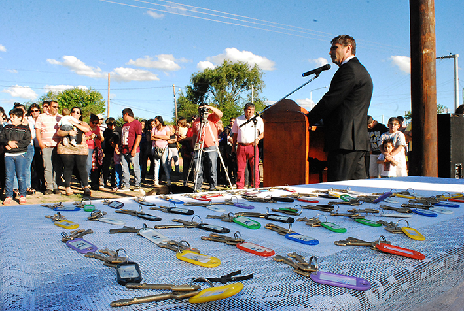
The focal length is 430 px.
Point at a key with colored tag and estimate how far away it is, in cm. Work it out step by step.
Position in the image: (216, 292)
Edge pixels: (188, 298), (243, 287)
Apparent span = √((243 - 188)² + (298 - 287)²) = 56 px
Real span ≈ 4.5 cm
Distance = focal length × real span / apparent span = 430 × 4.5 / 56 = 34.6 cm
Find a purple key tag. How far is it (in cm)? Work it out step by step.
Position in the image: (340, 280)
Edge pixels: (309, 276), (370, 285)
Apparent span = √((370 - 309)² + (285 - 276)²) = 62 px
Real span ≈ 5.5 cm
Distance = focal length × real span / apparent span = 430 × 5.5 / 62 = 38.1 cm
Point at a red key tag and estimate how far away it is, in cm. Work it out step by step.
Position in the image: (400, 251)
Edge pixels: (375, 245), (425, 257)
Apparent span = √((425 - 375)² + (257 - 245)²) = 51 px
Real span ≈ 5.3 cm
Distance = focal length × real span / apparent span = 430 × 5.3 / 51 = 44.7 cm
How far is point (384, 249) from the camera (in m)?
0.462
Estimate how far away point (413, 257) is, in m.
0.450
